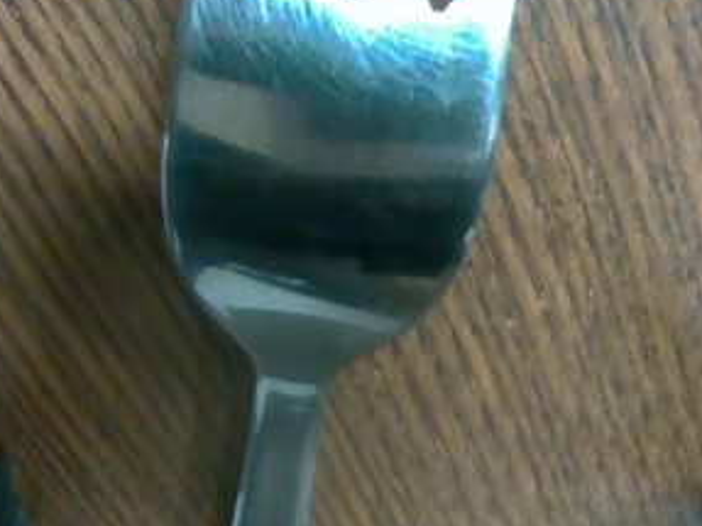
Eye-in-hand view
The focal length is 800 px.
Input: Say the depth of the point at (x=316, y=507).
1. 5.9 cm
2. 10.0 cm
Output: 2.
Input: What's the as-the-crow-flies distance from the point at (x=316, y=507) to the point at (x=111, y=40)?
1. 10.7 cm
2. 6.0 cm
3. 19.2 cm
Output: 2.
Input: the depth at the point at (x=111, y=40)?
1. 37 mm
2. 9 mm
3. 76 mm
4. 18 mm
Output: 3.
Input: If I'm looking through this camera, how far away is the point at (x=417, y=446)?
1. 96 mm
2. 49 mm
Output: 1.
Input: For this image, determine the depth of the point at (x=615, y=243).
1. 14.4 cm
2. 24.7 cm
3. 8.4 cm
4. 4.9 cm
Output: 3.
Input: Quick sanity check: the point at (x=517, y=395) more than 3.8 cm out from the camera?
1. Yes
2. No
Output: 1.
